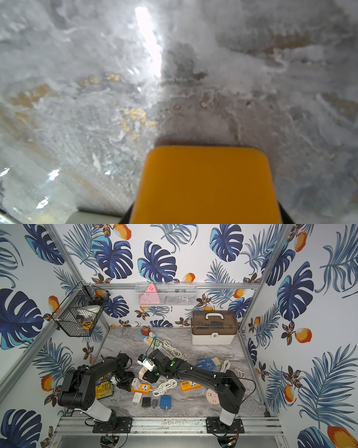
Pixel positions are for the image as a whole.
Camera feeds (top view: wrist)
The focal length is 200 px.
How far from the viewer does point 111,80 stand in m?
0.067

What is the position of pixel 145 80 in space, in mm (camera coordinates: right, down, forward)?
(-10, -9, 63)

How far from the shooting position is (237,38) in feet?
0.156

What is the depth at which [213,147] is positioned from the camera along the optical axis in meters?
0.072

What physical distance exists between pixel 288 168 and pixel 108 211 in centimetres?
11.1

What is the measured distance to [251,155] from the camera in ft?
0.226

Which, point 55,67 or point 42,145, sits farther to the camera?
point 42,145

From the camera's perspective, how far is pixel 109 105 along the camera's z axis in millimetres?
74

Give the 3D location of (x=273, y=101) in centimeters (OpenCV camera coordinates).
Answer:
(2.9, -0.3, 5.7)

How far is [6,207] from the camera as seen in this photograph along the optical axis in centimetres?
17.1

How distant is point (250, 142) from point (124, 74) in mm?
47

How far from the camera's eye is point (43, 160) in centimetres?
11.0

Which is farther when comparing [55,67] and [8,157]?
[8,157]

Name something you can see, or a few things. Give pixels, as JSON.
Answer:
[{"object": "socket", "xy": [205, 203]}]

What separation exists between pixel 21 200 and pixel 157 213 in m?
0.137

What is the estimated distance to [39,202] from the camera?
5.93 inches

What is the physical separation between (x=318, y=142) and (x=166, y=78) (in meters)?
0.054

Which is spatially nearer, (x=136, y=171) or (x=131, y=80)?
(x=131, y=80)
